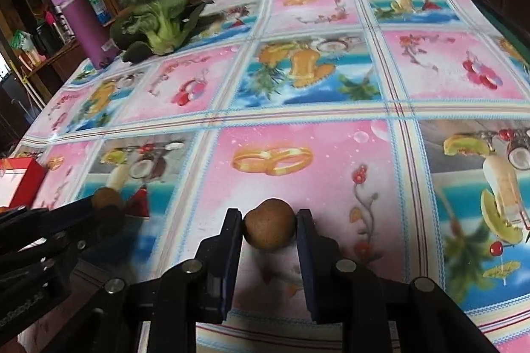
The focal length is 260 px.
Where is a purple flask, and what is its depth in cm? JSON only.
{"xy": [85, 17], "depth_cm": 36.1}
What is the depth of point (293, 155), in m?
0.166
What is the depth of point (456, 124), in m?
0.146
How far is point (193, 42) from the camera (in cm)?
34.9
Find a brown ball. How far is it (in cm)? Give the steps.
Location: (267, 224)
Endpoints: (269, 198), (269, 249)
Apparent size = 249 − 198 = 51 px
Actual size ≈ 2.4 cm
Depth = focal length × actual size / apparent size = 260 × 2.4 / 51 = 12.2 cm
